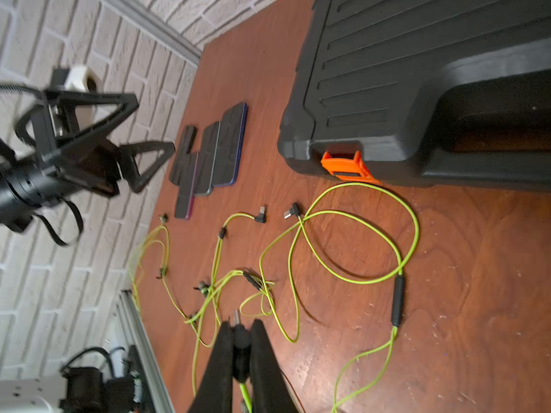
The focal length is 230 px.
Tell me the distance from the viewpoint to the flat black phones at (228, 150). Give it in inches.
16.1 inches
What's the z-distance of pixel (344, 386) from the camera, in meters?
0.216 meters
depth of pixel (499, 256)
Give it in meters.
0.174 meters
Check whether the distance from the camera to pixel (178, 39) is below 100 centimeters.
Yes
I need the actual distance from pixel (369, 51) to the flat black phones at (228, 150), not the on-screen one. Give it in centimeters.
27.6 centimeters
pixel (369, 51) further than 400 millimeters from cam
No
